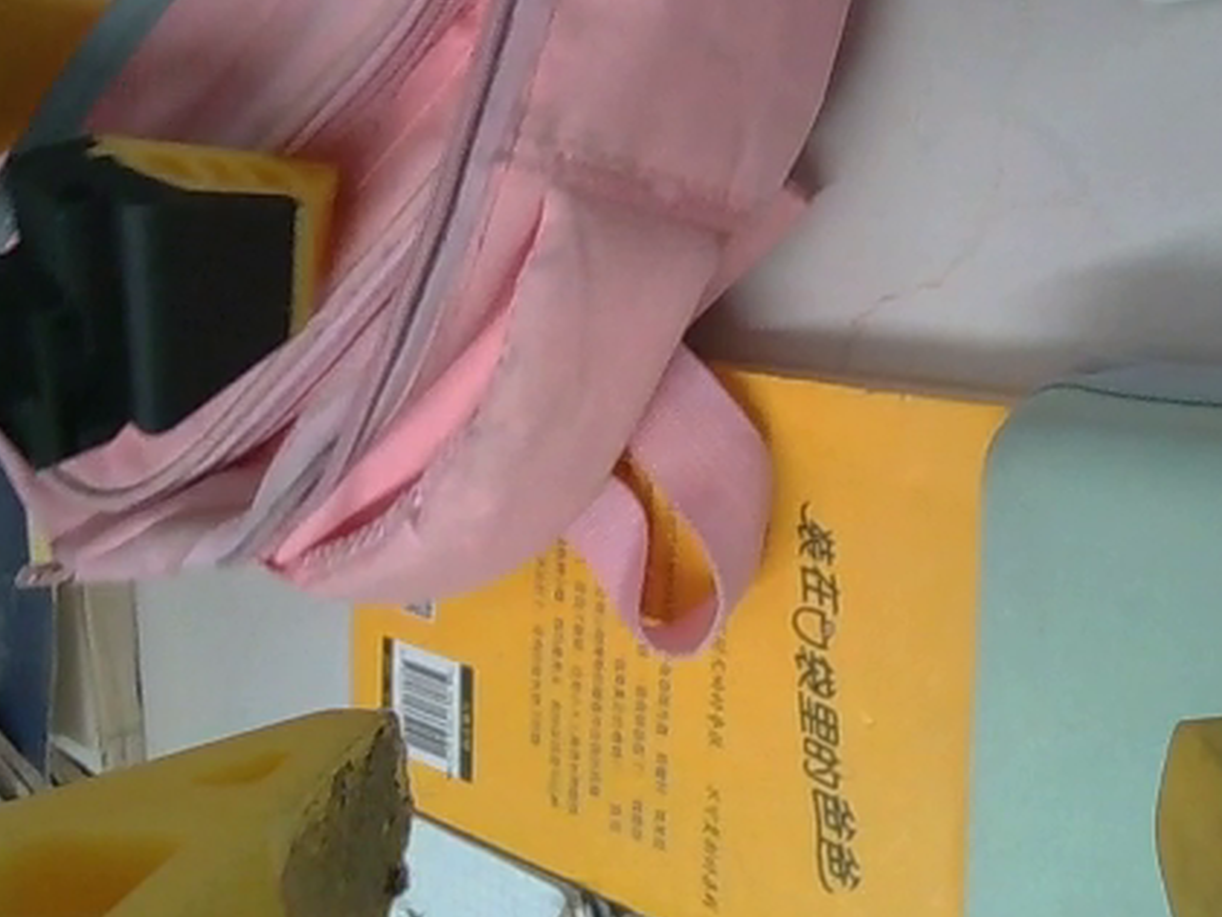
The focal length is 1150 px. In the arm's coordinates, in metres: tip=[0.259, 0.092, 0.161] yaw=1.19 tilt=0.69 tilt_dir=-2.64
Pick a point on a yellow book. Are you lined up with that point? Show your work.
Yellow book: pixel (831, 680)
Where the gripper would land if lowered straight down: (1135, 544)
Gap right in the image ~ -0.073 m
Gap up in the image ~ -0.044 m
Image right, in the arm's axes = (cos(yaw), sin(yaw)) = (cos(1.19), sin(1.19)) = (0.372, 0.928)
Image up, in the arm's axes = (-sin(yaw), cos(yaw)) = (-0.928, 0.372)
Move = gap right * image right + gap up * image up = -0.073 * (0.372, 0.928) + (-0.044) * (-0.928, 0.372) = (0.014, -0.084) m
New position = tip + move = (0.259, 0.092) + (0.014, -0.084) = (0.273, 0.008) m
Distance to move = sqrt(0.014**2 + (-0.084)**2) = 0.085 m
Lined up (within 0.02 m)? 0.085 >= 0.02, so no
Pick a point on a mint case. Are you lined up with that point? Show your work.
Mint case: pixel (1208, 680)
Where the gripper would land if lowered straight down: (1135, 544)
Gap right in the image ~ 0.011 m
Gap up in the image ~ -0.020 m
Image right, in the arm's axes = (cos(yaw), sin(yaw)) = (cos(1.19), sin(1.19)) = (0.372, 0.928)
Image up, in the arm's axes = (-sin(yaw), cos(yaw)) = (-0.928, 0.372)
Move = gap right * image right + gap up * image up = 0.011 * (0.372, 0.928) + (-0.020) * (-0.928, 0.372) = (0.023, 0.003) m
New position = tip + move = (0.259, 0.092) + (0.023, 0.003) = (0.282, 0.095) m
Distance to move = sqrt(0.023**2 + 0.003**2) = 0.023 m
Lined up (within 0.02 m)? 0.023 >= 0.02, so no
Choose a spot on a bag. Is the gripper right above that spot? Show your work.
Bag: pixel (570, 13)
Where the gripper would land if lowered straight down: (1135, 544)
Gap right in the image ~ -0.090 m
Gap up in the image ~ 0.089 m
Image right, in the arm's axes = (cos(yaw), sin(yaw)) = (cos(1.19), sin(1.19)) = (0.372, 0.928)
Image up, in the arm's axes = (-sin(yaw), cos(yaw)) = (-0.928, 0.372)
Move = gap right * image right + gap up * image up = -0.090 * (0.372, 0.928) + 0.089 * (-0.928, 0.372) = (-0.116, -0.050) m
New position = tip + move = (0.259, 0.092) + (-0.116, -0.050) = (0.143, 0.042) m
Distance to move = sqrt((-0.116)**2 + (-0.050)**2) = 0.126 m
Lined up (within 0.02 m)? 0.126 >= 0.02, so no
